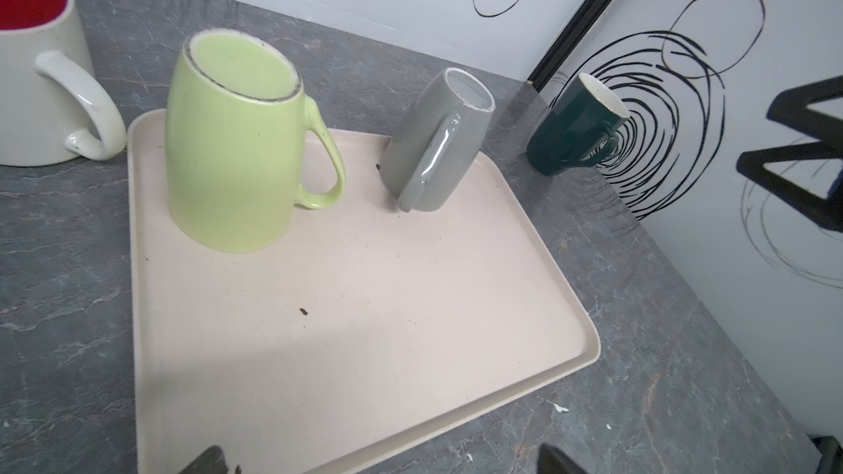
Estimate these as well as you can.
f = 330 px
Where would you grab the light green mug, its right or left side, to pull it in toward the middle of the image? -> Right.
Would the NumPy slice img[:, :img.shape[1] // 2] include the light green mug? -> Yes.
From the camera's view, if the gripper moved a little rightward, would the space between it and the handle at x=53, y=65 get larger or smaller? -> Larger.
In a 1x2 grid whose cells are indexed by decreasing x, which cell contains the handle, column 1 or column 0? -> Column 1.
